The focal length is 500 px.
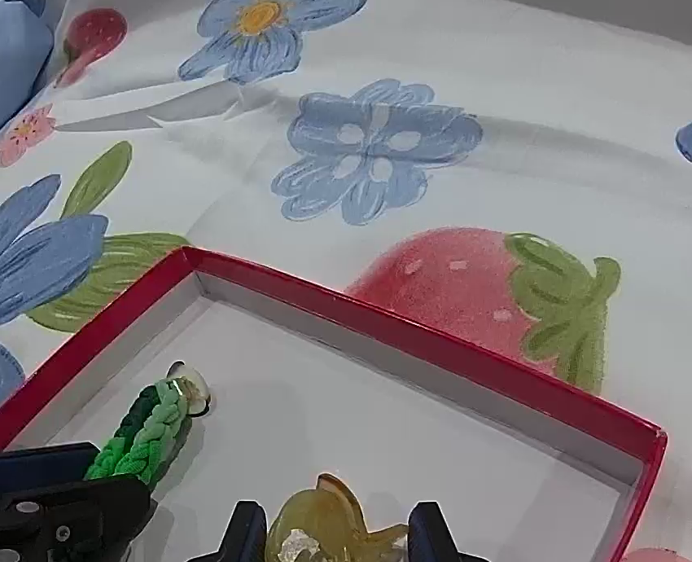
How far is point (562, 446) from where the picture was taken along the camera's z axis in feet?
0.433

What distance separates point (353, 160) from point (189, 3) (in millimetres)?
263

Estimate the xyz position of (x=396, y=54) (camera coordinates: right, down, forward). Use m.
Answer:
(0.031, -0.142, 0.288)

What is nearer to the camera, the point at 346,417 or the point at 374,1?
the point at 346,417

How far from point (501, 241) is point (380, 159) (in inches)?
3.68

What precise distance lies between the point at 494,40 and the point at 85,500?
12.10 inches

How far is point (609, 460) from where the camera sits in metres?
0.120

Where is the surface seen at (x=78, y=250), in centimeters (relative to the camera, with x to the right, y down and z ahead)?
(-15.6, -2.4, 26.7)

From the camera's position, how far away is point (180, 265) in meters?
0.230

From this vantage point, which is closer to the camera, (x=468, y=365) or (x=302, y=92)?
(x=468, y=365)

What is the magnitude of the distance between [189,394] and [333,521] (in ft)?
0.310

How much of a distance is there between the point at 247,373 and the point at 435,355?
76mm

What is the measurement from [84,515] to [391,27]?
0.308 metres

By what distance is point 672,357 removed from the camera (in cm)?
13.8

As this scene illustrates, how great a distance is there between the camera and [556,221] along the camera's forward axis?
0.190m

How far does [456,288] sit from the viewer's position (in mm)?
183

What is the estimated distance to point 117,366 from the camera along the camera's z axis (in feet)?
0.678

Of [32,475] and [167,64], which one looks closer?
[32,475]

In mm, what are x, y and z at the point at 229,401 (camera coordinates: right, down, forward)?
(-44, 44, 180)

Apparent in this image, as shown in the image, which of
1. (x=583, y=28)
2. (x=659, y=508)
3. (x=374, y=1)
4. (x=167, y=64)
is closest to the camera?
(x=659, y=508)

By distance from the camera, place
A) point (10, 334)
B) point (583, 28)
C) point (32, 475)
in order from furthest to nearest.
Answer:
point (583, 28) > point (10, 334) > point (32, 475)

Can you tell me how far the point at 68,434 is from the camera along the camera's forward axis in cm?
18.6

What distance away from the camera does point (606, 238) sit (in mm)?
176
